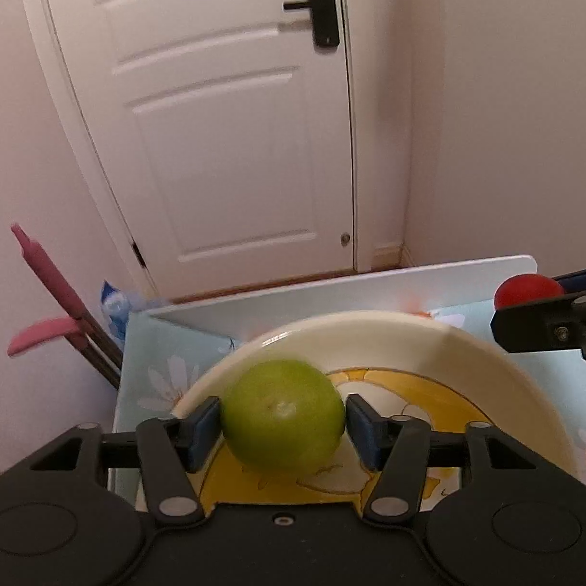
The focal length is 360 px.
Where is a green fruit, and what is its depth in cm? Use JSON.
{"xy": [281, 413], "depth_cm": 12.0}
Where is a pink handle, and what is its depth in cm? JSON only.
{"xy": [33, 253], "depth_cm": 25.2}
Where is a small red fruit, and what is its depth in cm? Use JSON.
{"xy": [524, 287], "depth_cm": 12.0}
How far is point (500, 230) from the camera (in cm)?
64.1
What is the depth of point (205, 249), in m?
1.206
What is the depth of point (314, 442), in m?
0.122
